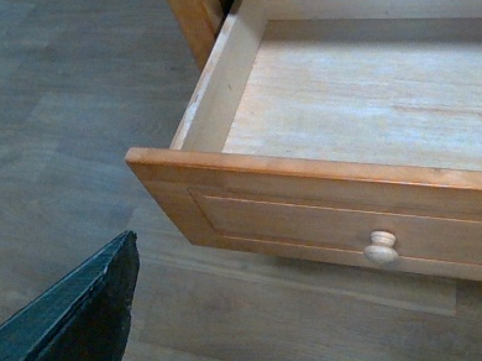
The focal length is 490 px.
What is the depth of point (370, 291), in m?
0.67
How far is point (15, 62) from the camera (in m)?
1.17
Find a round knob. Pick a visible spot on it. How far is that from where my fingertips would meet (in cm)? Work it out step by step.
Where the fingertips would meet: at (329, 244), depth: about 10.0 cm
Round knob: at (381, 250), depth: about 34.8 cm
Ahead = object depth - fingertip depth = 34.8 - 10.0 = 24.8 cm
Right of the fingertips: about 5.6 cm
Down from the fingertips: about 6.0 cm
Straight-line distance = sqrt(ahead^2 + right^2 + down^2) = sqrt(24.8^2 + 5.6^2 + 6.0^2) = 26.1 cm
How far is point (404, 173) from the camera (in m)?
0.31
